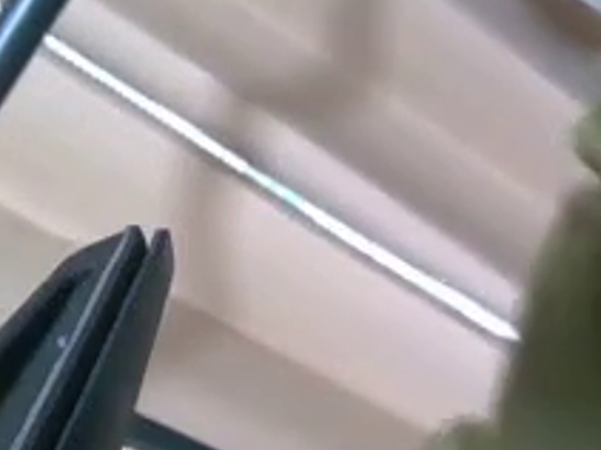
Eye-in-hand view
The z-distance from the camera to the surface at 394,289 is 779 mm.
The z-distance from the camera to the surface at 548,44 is 779 mm.
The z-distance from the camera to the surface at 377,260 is 768 mm.
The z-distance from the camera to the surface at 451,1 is 747 mm.
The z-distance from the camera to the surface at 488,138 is 817 mm.
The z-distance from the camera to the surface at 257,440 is 781 mm.
